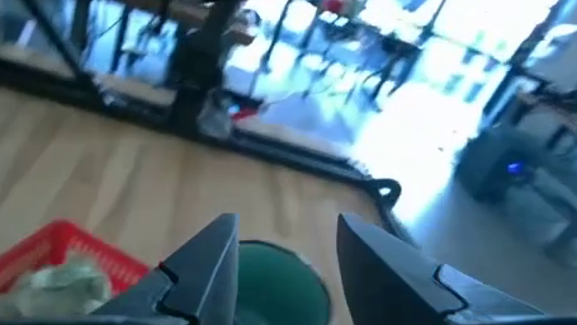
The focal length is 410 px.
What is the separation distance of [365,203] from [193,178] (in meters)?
0.31

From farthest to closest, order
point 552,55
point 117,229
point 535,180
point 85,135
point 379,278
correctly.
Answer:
point 552,55 → point 535,180 → point 85,135 → point 117,229 → point 379,278

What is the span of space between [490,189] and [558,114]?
73.8cm

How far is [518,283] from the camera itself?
2.38 m

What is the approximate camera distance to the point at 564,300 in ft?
7.94

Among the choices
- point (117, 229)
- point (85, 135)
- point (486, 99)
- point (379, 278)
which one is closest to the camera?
point (379, 278)

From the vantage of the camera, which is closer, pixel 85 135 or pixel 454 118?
pixel 85 135

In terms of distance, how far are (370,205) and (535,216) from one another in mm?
3104

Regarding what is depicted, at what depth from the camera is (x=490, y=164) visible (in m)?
3.24

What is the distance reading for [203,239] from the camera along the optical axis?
3.40 inches

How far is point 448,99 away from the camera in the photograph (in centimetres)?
435.0

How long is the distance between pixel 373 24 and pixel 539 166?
6.447ft

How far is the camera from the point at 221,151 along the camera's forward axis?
695 mm

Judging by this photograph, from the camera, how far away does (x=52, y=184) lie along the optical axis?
468 mm

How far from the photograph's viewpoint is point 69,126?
22.80 inches

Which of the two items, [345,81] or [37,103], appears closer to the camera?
[37,103]

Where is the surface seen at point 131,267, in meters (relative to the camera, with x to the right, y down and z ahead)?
(-0.137, 0.091, 0.349)

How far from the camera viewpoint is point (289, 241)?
22.03 inches

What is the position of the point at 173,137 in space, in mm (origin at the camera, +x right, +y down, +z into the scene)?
(-191, -41, 670)

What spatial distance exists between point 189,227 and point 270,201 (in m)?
0.16

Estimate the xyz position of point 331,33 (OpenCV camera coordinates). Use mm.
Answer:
(415, -1272, 4141)

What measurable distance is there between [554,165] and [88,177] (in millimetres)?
3415

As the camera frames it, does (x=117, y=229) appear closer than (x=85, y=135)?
Yes
